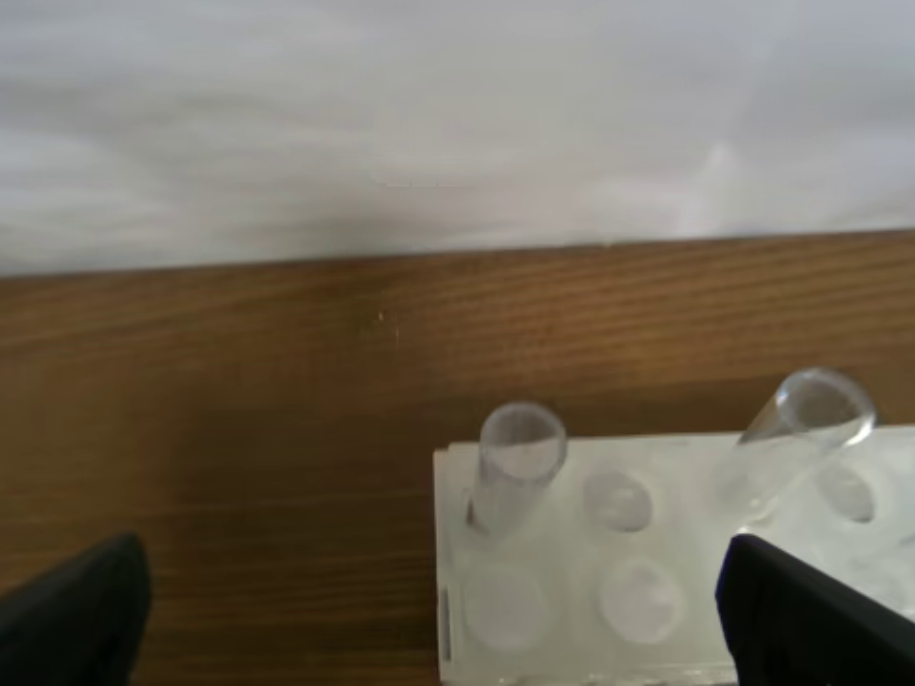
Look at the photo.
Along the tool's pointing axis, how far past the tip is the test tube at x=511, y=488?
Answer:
5.4 centimetres
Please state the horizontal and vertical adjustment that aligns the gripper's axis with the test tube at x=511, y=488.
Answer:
right: 1.9 centimetres, down: 2.8 centimetres
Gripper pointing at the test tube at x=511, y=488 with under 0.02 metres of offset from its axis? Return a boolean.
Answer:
false
